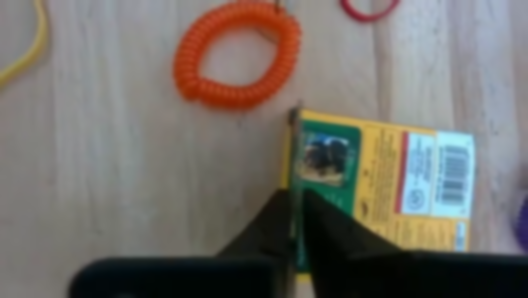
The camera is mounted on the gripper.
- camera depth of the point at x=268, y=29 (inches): 4.8
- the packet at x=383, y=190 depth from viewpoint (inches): 4.7
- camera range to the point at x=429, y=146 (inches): 5.0
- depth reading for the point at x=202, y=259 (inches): 1.4
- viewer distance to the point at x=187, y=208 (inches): 4.4
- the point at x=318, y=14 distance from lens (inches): 5.0
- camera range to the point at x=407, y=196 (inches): 4.8
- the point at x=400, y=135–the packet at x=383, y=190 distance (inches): 1.0
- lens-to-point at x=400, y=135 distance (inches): 4.8
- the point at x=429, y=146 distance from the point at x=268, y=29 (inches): 3.7
